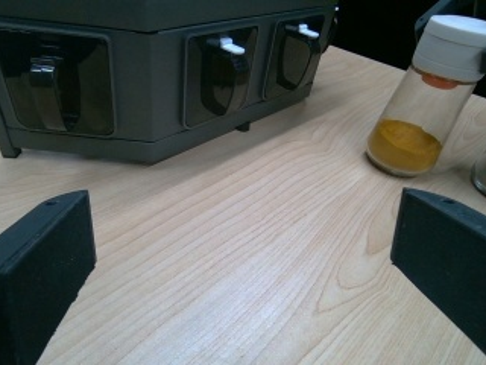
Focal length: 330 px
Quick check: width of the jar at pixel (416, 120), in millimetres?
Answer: 61 mm.
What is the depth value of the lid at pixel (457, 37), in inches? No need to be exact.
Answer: 11 in.
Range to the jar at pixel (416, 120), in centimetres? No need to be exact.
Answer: 33 cm.
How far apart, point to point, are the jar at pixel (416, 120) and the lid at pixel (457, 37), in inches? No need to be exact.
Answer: 3 in.
